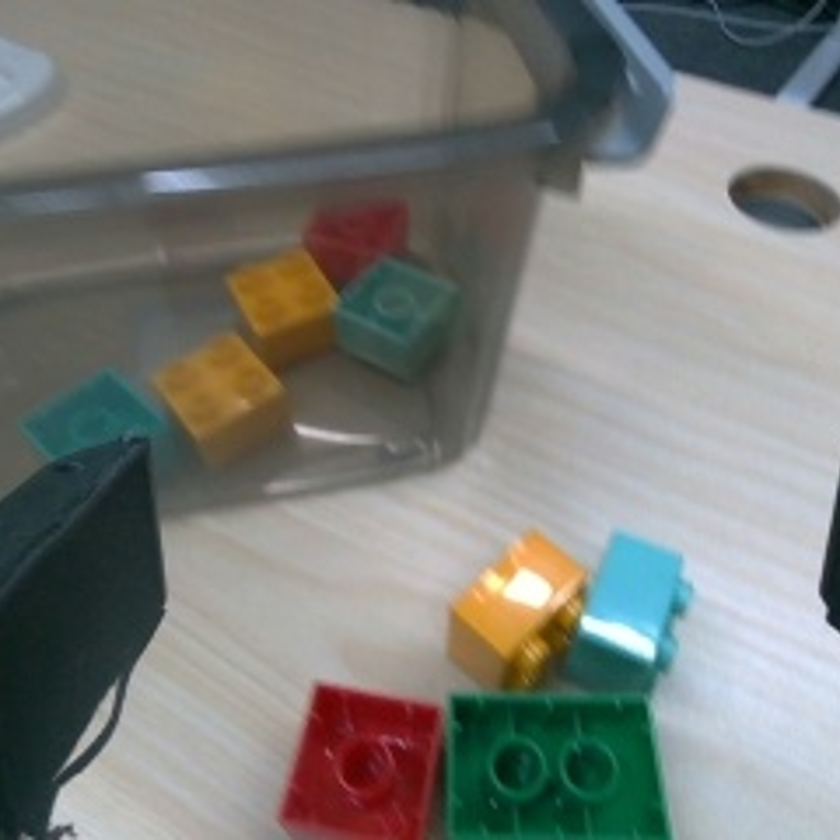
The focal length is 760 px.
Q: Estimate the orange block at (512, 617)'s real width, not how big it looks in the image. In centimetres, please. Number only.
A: 3.9
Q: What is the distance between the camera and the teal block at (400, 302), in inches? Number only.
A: 6.9
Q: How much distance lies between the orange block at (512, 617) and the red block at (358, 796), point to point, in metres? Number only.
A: 0.053
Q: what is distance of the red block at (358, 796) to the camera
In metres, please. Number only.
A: 0.166
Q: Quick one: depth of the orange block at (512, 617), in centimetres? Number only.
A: 18.4
